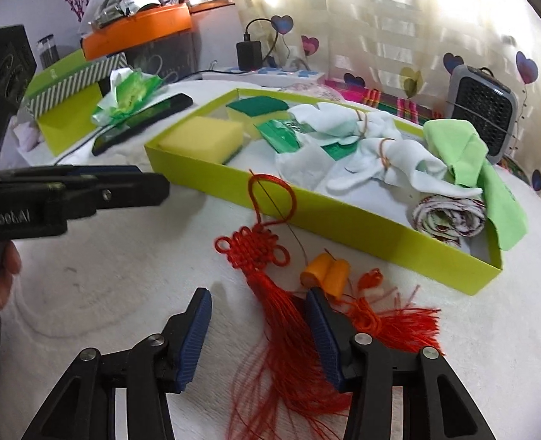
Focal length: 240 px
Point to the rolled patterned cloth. (449, 216)
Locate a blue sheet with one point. I can't tell, because I don't see any blue sheet.
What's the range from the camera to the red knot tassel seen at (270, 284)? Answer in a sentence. The red knot tassel seen at (270, 284) has a depth from the camera of 0.12 metres.
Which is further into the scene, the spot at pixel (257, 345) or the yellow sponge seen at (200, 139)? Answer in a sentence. Out of the spot at pixel (257, 345) and the yellow sponge seen at (200, 139), the one further from the camera is the yellow sponge seen at (200, 139).
